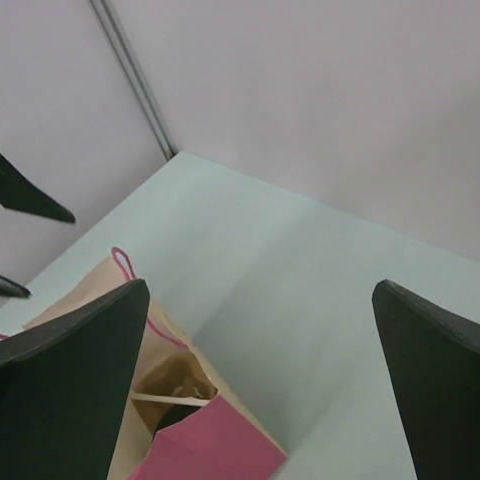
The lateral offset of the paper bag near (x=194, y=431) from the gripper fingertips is 5.2 centimetres left.
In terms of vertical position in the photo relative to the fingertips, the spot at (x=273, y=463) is further down.
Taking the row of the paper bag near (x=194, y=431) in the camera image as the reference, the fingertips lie above it.
